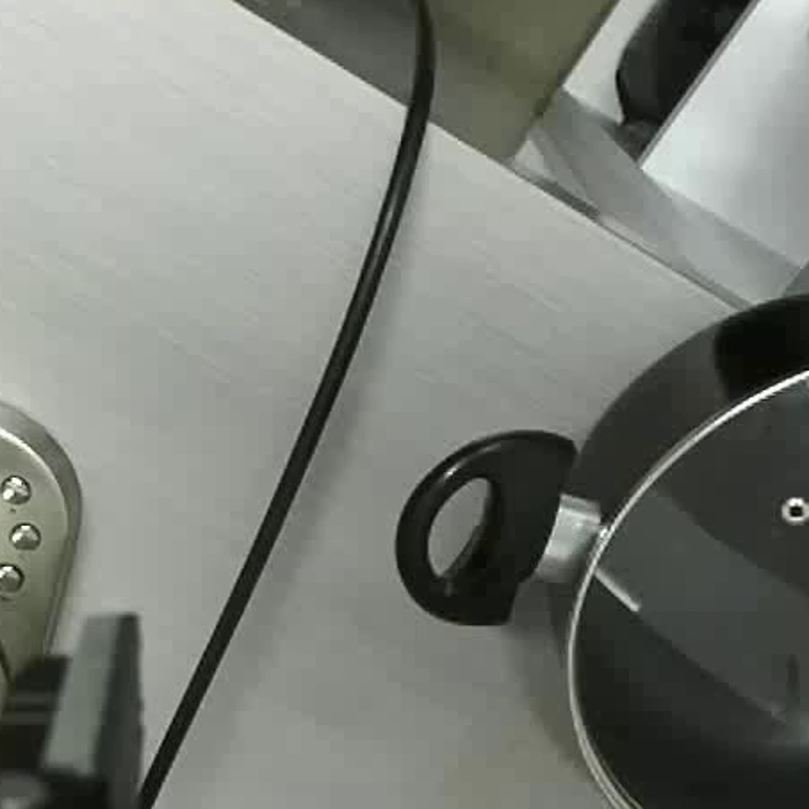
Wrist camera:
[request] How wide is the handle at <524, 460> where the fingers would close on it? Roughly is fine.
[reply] ~54 mm
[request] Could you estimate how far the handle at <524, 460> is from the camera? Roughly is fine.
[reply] ~475 mm
